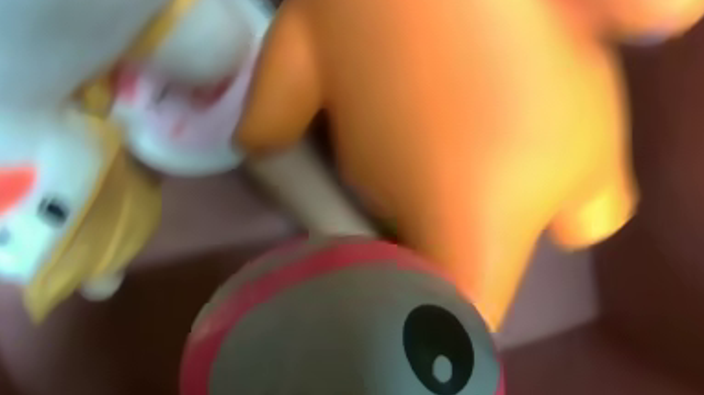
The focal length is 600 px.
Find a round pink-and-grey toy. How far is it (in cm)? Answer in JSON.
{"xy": [348, 373], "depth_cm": 8.5}
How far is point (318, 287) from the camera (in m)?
0.094
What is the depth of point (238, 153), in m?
0.160
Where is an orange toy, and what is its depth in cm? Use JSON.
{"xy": [467, 98], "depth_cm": 11.8}
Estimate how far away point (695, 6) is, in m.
0.100
